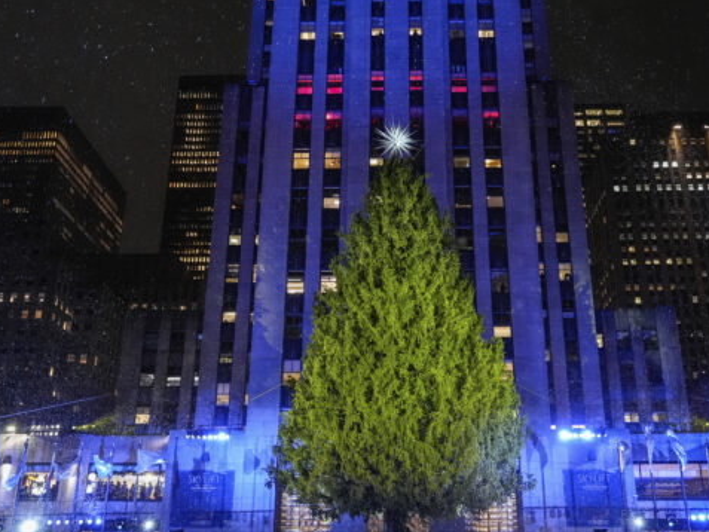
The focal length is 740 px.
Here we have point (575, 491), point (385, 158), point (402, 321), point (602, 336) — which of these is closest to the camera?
point (402, 321)

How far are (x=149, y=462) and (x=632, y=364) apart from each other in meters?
49.9

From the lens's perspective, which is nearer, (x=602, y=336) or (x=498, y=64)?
(x=498, y=64)

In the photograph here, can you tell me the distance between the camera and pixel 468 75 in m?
55.2

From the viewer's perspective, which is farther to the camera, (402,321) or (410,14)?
(410,14)

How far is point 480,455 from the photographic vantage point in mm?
25066

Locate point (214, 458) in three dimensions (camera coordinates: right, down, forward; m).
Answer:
(-8.38, 11.60, 44.92)

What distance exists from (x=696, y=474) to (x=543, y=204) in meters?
24.1

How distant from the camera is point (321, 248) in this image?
51273mm

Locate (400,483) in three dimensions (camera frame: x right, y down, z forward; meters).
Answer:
(1.56, 7.33, 24.75)

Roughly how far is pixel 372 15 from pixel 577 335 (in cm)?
2870

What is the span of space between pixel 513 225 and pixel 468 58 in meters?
13.8

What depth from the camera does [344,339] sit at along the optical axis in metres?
26.6

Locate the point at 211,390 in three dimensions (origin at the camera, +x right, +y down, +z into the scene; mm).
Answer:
(-10491, 9170, 55168)

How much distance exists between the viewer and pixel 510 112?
178 ft

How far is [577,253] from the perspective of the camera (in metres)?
52.5

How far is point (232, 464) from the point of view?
4485 centimetres

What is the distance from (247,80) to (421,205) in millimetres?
34266

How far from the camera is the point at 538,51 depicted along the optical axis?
58.0 m

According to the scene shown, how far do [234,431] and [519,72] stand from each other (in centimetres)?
3303

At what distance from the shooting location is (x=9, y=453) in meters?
53.2

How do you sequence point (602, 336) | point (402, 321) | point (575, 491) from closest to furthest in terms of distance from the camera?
point (402, 321)
point (575, 491)
point (602, 336)

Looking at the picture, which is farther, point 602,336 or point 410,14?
point 602,336
